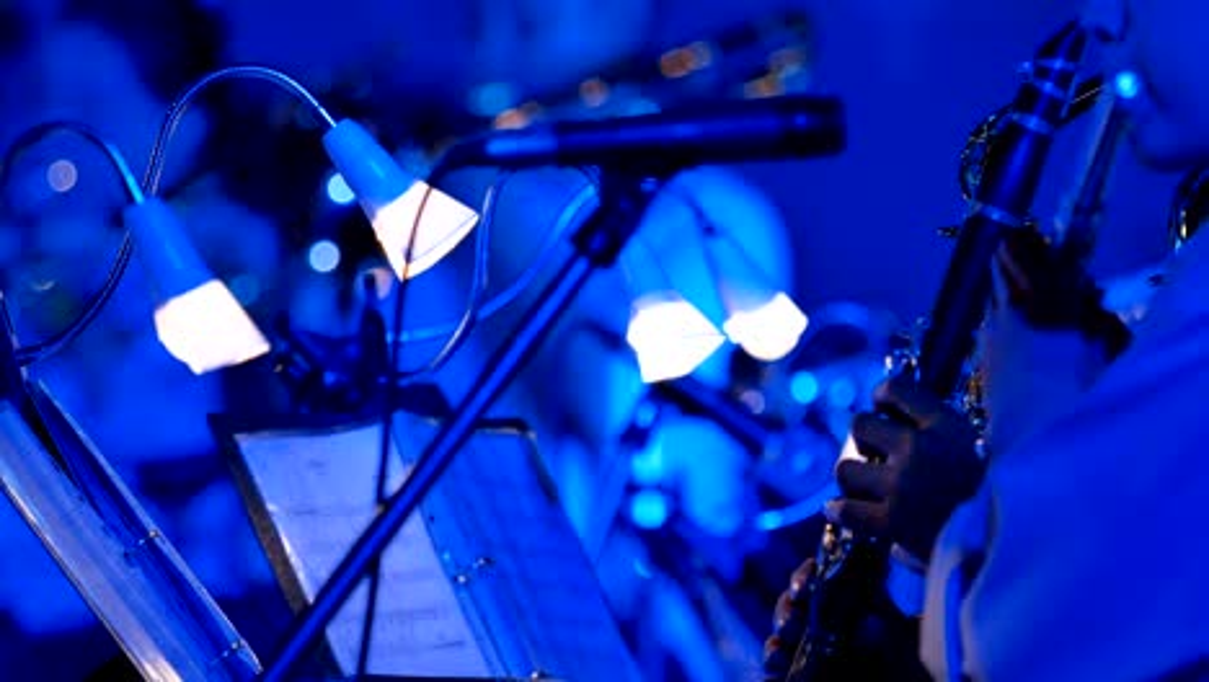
**What would the microphone at column 667, row 138 measure tip to tip? In meters, please. Format: JSON**
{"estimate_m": 0.20}

**0.056 m wide hole, the microphone at column 667, row 138 pass or not
Format: JSON**
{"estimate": true}

